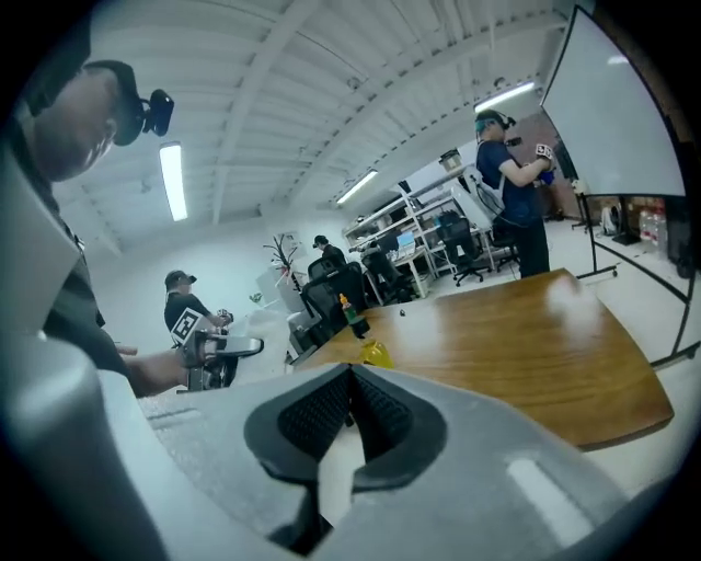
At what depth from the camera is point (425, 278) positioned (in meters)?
3.043

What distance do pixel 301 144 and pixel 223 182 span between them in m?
1.268

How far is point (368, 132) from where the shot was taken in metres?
2.298

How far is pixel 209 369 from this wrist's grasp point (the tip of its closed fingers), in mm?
280

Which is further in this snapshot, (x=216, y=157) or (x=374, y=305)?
(x=374, y=305)

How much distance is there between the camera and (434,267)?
3418mm

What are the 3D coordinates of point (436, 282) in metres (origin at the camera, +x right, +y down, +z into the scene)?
(1.757, 0.012, 3.193)

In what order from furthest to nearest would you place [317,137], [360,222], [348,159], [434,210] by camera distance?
[360,222] > [434,210] > [348,159] > [317,137]

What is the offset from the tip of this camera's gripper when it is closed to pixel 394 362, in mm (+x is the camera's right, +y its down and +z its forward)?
(136, 185, 347)

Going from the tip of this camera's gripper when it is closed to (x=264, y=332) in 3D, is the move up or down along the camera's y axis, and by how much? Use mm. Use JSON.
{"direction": "down", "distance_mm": 34}

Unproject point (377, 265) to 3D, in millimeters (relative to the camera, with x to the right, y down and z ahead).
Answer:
(456, -276, 2847)

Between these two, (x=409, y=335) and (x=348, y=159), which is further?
(x=348, y=159)

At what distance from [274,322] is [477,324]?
527 millimetres

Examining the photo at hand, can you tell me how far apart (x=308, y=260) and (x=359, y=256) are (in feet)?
3.965

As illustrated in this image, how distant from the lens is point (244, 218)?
2.908 metres

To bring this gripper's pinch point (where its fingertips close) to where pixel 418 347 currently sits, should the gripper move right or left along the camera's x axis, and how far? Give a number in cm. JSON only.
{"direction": "right", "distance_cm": 21.1}

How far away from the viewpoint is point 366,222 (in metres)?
4.207

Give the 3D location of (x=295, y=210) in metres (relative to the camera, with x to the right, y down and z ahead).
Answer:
(-1.324, -1.676, 3.646)

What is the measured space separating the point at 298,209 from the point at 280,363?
4112 millimetres

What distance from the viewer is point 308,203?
4.006 m

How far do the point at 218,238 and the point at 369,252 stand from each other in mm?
2743

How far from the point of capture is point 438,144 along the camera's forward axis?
2867mm

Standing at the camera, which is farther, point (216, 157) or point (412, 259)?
point (412, 259)

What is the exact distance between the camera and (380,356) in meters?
0.296

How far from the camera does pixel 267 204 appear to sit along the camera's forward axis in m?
3.227

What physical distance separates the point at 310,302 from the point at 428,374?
3.522 ft

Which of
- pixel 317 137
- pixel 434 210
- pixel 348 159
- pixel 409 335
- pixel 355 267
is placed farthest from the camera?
pixel 434 210
